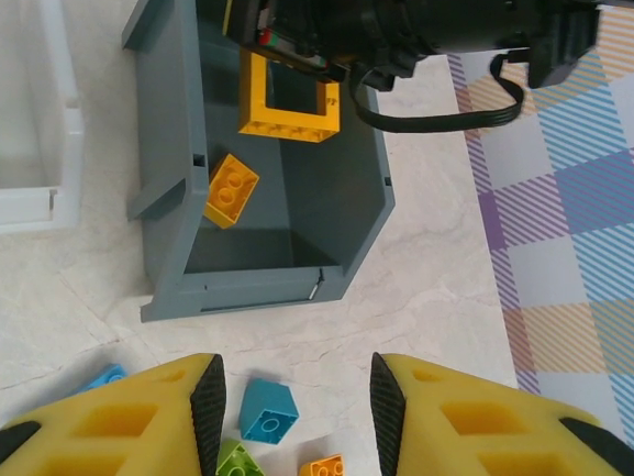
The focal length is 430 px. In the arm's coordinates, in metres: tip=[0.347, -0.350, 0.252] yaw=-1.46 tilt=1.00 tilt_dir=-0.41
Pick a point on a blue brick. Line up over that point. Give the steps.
Blue brick: pixel (268, 412)
Spot straight below the gripper: (69, 377)
Offset right in the image ≈ 0.132 m
Offset up in the image ≈ -0.024 m
Image right, in the arm's axes = (cos(yaw), sin(yaw)) = (cos(-1.46), sin(-1.46)) = (0.111, -0.994)
Image up, in the arm's axes = (-sin(yaw), cos(yaw)) = (0.994, 0.111)
Move = offset right * image right + offset up * image up = 0.132 * (0.111, -0.994) + (-0.024) * (0.994, 0.111) = (-0.009, -0.134) m
Goal = tip + move = (0.347, -0.350) + (-0.009, -0.134) = (0.338, -0.484) m
Length of the move = sqrt((-0.009)^2 + (-0.134)^2) = 0.134 m
Lined up already (within 0.02 m)? 0.134 >= 0.02, so no
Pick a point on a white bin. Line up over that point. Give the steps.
White bin: pixel (7, 17)
Spot straight below the gripper: (69, 377)
Offset right in the image ≈ -0.078 m
Offset up in the image ≈ 0.227 m
Image right, in the arm's axes = (cos(yaw), sin(yaw)) = (cos(-1.46), sin(-1.46)) = (0.111, -0.994)
Image up, in the arm's axes = (-sin(yaw), cos(yaw)) = (0.994, 0.111)
Move = offset right * image right + offset up * image up = -0.078 * (0.111, -0.994) + 0.227 * (0.994, 0.111) = (0.217, 0.103) m
Goal = tip + move = (0.347, -0.350) + (0.217, 0.103) = (0.564, -0.247) m
Length of the move = sqrt(0.217^2 + 0.103^2) = 0.240 m
Lined up already (within 0.02 m)? 0.240 >= 0.02, so no
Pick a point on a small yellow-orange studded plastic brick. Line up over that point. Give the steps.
Small yellow-orange studded plastic brick: pixel (233, 181)
Spot straight below the gripper: (69, 377)
Offset right in the image ≈ 0.089 m
Offset up in the image ≈ 0.144 m
Image right, in the arm's axes = (cos(yaw), sin(yaw)) = (cos(-1.46), sin(-1.46)) = (0.111, -0.994)
Image up, in the arm's axes = (-sin(yaw), cos(yaw)) = (0.994, 0.111)
Move = offset right * image right + offset up * image up = 0.089 * (0.111, -0.994) + 0.144 * (0.994, 0.111) = (0.153, -0.072) m
Goal = tip + move = (0.347, -0.350) + (0.153, -0.072) = (0.500, -0.422) m
Length of the move = sqrt(0.153^2 + (-0.072)^2) = 0.169 m
Lined up already (within 0.02 m)? 0.169 >= 0.02, so no
